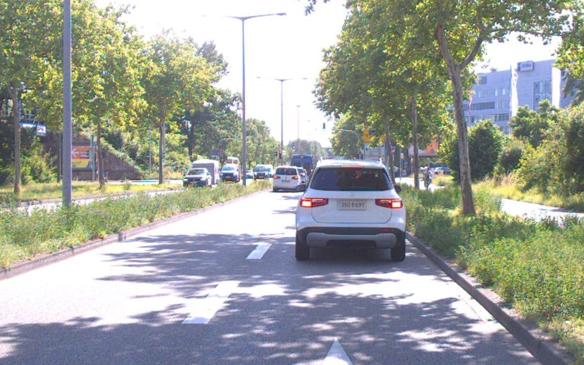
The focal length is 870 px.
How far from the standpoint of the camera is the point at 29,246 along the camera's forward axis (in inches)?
531

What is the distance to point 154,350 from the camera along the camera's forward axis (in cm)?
728

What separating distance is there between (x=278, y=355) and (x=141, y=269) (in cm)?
630

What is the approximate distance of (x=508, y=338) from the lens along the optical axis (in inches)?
306

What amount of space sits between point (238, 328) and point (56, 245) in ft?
22.4

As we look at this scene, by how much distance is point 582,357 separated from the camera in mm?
6226

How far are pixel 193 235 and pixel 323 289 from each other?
930 cm

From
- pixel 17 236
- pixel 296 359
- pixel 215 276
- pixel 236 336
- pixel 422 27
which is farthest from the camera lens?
pixel 422 27

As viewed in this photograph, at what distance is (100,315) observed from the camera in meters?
9.07

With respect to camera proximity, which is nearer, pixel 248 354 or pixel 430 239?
pixel 248 354

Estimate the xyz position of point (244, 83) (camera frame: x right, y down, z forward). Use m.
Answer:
(-2.80, -5.67, 51.94)

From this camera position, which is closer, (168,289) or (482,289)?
(482,289)

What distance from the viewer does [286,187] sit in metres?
55.8

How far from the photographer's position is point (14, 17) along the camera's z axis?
36617 mm

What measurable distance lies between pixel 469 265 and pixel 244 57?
41338 mm

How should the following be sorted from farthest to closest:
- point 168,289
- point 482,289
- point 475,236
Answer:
point 475,236 > point 168,289 > point 482,289

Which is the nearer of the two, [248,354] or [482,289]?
[248,354]

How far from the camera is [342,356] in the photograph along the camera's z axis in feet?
23.1

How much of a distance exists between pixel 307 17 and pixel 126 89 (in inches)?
1101

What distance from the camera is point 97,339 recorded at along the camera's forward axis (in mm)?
7824

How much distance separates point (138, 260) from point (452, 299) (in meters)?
6.10

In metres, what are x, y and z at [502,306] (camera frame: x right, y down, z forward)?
(2.14, 1.20, 8.72)

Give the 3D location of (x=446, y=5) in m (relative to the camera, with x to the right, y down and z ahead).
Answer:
(4.17, -4.54, 23.09)
